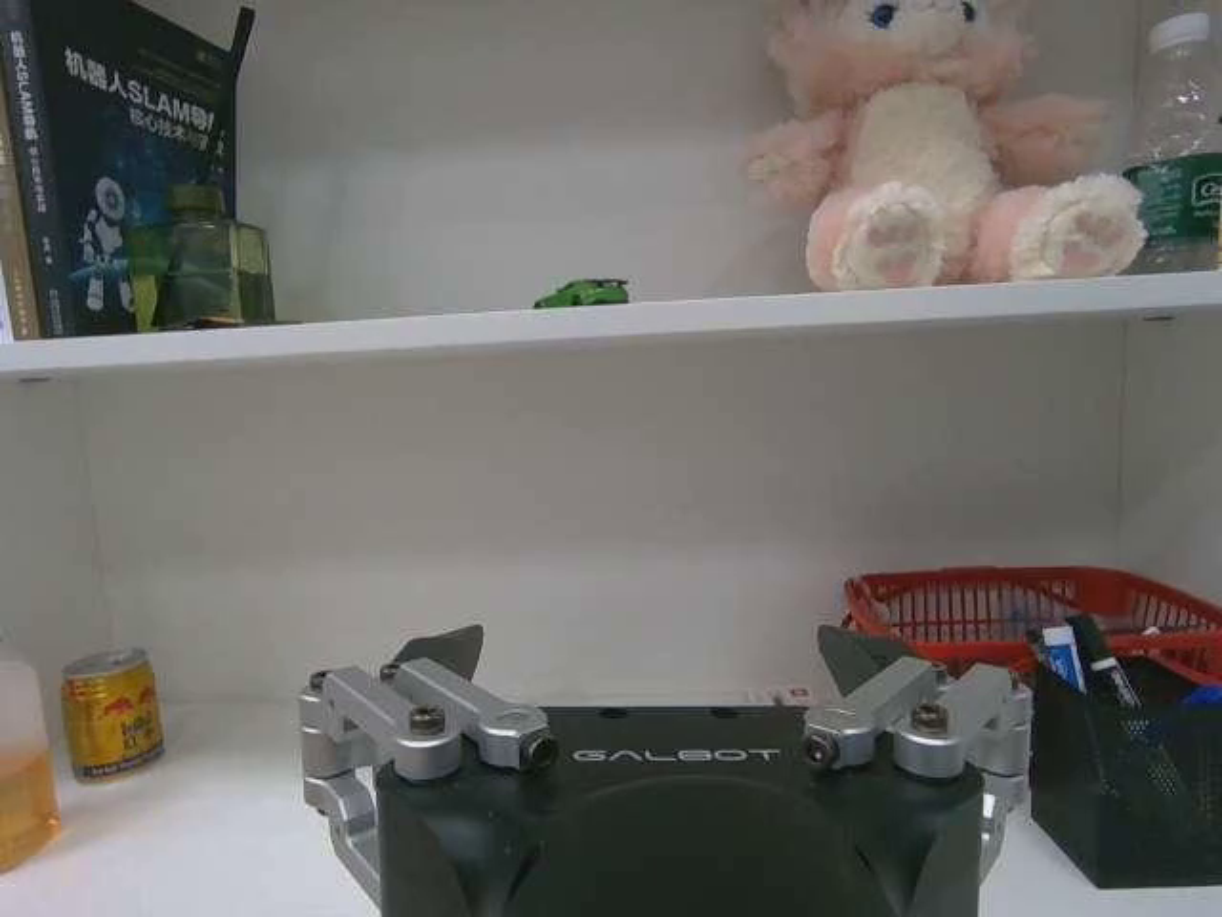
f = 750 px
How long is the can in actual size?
Physically, the can is about 9.6 cm in length.
